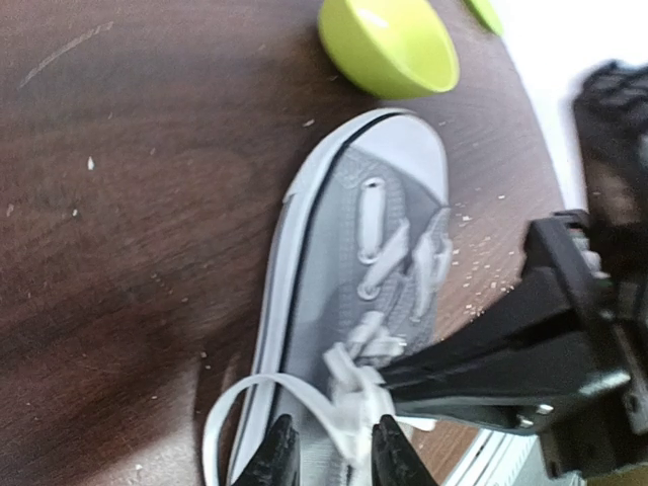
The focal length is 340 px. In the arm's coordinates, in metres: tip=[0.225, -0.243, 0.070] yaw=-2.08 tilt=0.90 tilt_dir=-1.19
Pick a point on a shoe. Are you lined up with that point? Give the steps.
Shoe: at (360, 255)
Going straight down, the gripper lands at: (266, 403)
Gap right in the image: about 0.036 m
Gap up in the image: about 0.064 m
Image right, in the arm's axes = (cos(yaw), sin(yaw)) = (cos(-2.08), sin(-2.08)) = (-0.487, -0.873)
Image up, in the arm's axes = (-sin(yaw), cos(yaw)) = (0.873, -0.487)
Move = gap right * image right + gap up * image up = 0.036 * (-0.487, -0.873) + 0.064 * (0.873, -0.487) = (0.038, -0.063) m
New position = tip + move = (0.225, -0.243) + (0.038, -0.063) = (0.263, -0.306) m
Distance to move = sqrt(0.038^2 + (-0.063)^2) = 0.074 m
Lined up (within 0.02 m)? 0.074 >= 0.02, so no
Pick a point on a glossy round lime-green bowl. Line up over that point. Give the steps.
Glossy round lime-green bowl: at (399, 35)
Going straight down, the gripper lands at: (266, 403)
Gap right in the image: about 0.093 m
Gap up in the image: about 0.254 m
Image right, in the arm's axes = (cos(yaw), sin(yaw)) = (cos(-2.08), sin(-2.08)) = (-0.487, -0.873)
Image up, in the arm's axes = (-sin(yaw), cos(yaw)) = (0.873, -0.487)
Move = gap right * image right + gap up * image up = 0.093 * (-0.487, -0.873) + 0.254 * (0.873, -0.487) = (0.176, -0.205) m
New position = tip + move = (0.225, -0.243) + (0.176, -0.205) = (0.401, -0.448) m
Distance to move = sqrt(0.176^2 + (-0.205)^2) = 0.270 m
Lined up before the move (within 0.02 m)? 0.270 >= 0.02, so no
